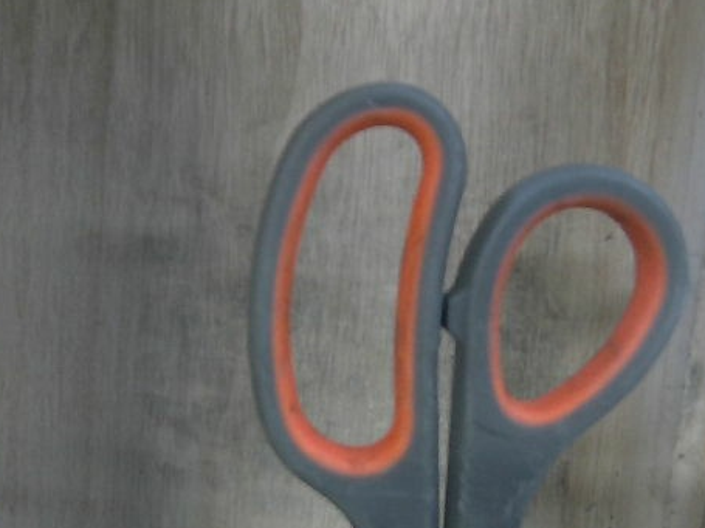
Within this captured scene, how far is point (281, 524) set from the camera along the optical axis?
0.706ft

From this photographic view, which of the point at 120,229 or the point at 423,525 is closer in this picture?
the point at 423,525

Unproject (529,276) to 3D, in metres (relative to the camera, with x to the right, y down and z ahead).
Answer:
(0.050, 0.004, 0.204)

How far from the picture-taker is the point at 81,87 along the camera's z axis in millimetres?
207

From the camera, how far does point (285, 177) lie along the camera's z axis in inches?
5.15

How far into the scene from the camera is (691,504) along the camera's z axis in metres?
0.168

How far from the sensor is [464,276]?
132mm

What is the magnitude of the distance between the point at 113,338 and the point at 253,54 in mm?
91

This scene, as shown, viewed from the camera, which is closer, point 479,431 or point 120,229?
point 479,431

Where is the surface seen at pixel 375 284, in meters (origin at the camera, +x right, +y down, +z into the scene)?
(0.007, 0.006, 0.207)

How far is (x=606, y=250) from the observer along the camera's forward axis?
20.2 cm

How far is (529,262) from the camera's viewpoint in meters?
0.204

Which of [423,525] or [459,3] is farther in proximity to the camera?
[459,3]

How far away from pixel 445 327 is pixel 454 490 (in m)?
0.033

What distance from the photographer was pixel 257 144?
0.206 metres

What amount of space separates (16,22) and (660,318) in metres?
0.185

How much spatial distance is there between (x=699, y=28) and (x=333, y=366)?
0.432 feet

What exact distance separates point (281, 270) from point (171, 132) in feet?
0.300

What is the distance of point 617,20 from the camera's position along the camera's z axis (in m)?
0.197

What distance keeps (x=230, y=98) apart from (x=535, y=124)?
0.085 metres

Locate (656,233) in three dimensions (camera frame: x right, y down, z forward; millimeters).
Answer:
(57, -6, 134)
